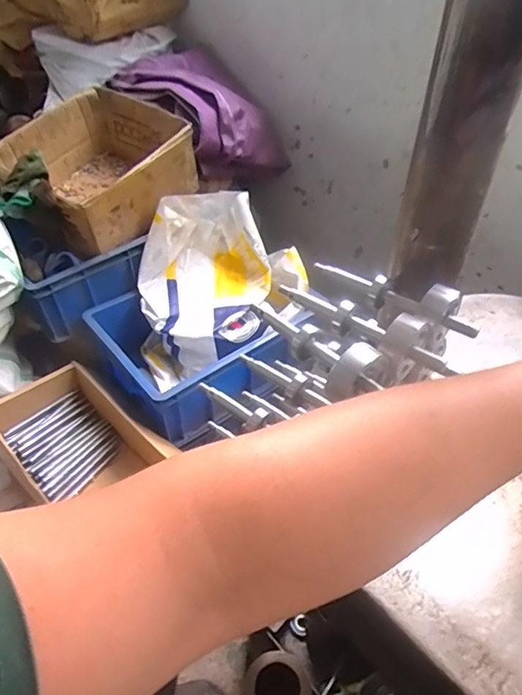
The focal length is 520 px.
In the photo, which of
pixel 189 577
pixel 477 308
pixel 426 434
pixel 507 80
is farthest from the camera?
pixel 477 308

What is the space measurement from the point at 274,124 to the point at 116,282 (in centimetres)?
62.7

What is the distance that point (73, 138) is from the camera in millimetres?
1093

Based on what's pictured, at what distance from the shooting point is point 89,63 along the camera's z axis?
130.3 centimetres

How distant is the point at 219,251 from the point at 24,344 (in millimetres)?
493

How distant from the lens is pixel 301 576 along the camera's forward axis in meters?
0.230

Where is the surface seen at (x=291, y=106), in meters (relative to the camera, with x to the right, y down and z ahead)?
(0.071, -0.577, 1.272)

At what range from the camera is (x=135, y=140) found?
1144 mm

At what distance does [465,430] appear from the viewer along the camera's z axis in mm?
273

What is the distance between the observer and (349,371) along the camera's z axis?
15.39 inches

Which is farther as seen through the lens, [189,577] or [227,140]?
[227,140]

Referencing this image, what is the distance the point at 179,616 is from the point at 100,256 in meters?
0.845

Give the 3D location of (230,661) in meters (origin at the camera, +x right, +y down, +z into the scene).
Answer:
(-0.048, 0.498, 0.804)

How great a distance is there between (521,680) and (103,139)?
115.8 cm

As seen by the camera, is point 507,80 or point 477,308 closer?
point 507,80

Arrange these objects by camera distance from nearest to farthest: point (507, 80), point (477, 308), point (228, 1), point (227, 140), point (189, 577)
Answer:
point (189, 577), point (507, 80), point (477, 308), point (227, 140), point (228, 1)

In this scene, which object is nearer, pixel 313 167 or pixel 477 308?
pixel 477 308

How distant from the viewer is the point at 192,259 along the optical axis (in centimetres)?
109.0

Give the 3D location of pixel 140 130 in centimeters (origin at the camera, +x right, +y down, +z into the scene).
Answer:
(-26.0, -46.7, 112.6)

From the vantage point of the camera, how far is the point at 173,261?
1.053m

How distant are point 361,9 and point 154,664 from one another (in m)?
1.201

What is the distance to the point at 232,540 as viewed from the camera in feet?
0.712
